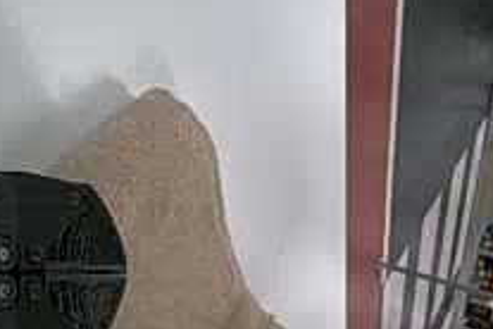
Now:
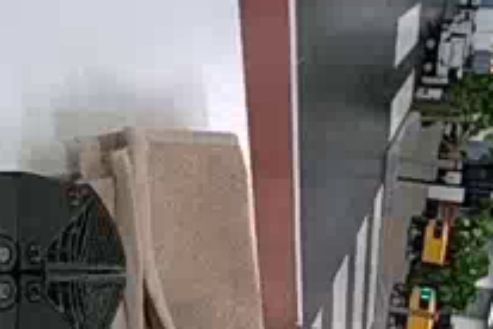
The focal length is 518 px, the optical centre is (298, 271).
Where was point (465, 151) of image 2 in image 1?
out of view
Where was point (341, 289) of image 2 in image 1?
[431, 227]
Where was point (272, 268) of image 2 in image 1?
[360, 200]
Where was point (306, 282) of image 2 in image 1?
[394, 218]
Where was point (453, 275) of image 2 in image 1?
out of view
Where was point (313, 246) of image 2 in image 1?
[405, 180]
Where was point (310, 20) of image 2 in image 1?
out of view
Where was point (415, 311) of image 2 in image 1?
out of view
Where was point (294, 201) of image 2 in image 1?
[389, 130]
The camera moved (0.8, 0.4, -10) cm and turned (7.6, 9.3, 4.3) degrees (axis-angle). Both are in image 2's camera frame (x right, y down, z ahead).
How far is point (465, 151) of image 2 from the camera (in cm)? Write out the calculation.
Same point in image 1: out of view, so can't triangulate
Depth by eye ≈ 1077.7 cm
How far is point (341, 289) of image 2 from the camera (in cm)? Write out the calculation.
Same point in image 1: (431, 227)
Lens distortion: small
Without the rotation = (431, 227) rotated by (-7.6, -9.3, -4.3) degrees = (343, 290)
Parallax in x = 343 - 341 = 2 px, too small to triangulate
Depth by eye ≈ 524.7 cm
